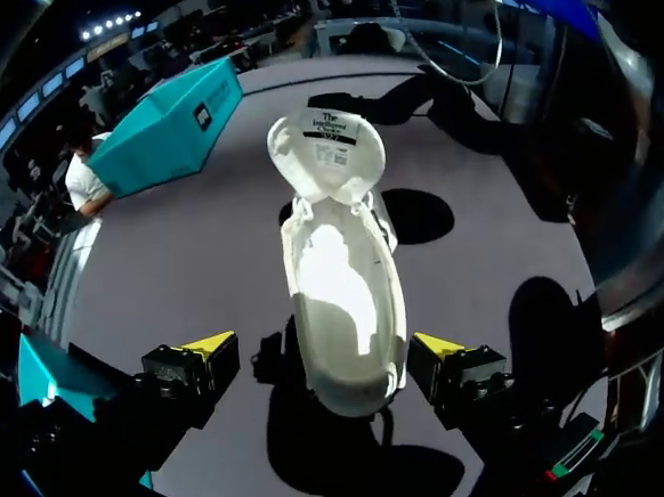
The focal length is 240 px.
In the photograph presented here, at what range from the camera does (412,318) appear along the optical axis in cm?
22.7

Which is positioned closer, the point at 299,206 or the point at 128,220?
the point at 299,206

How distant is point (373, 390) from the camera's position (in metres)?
0.11

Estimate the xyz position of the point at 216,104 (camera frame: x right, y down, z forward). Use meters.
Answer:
(-0.264, -0.332, 0.437)

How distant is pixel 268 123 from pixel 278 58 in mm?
2048

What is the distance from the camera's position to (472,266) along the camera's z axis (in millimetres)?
244

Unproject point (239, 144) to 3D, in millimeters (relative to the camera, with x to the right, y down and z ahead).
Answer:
(-185, -209, 427)

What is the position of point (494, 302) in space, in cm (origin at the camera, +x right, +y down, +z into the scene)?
(18.0, 6.0, 21.9)

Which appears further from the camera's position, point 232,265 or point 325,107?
point 325,107

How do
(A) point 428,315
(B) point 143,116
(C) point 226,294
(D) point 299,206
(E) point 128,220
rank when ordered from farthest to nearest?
1. (B) point 143,116
2. (E) point 128,220
3. (C) point 226,294
4. (A) point 428,315
5. (D) point 299,206

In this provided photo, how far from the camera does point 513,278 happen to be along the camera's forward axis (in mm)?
227

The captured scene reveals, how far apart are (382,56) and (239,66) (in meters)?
1.65

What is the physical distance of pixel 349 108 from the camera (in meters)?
0.44

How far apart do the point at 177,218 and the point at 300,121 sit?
0.32 metres

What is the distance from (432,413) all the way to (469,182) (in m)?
0.30

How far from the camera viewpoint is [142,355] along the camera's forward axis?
0.764 ft

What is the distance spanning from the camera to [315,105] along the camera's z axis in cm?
47.0

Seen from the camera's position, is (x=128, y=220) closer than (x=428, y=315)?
No

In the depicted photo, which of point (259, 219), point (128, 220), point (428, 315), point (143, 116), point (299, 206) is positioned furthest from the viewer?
point (143, 116)

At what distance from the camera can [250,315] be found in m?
0.25

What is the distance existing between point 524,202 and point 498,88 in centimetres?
179.9

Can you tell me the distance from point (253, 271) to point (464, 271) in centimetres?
24.5

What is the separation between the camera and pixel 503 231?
0.26 m
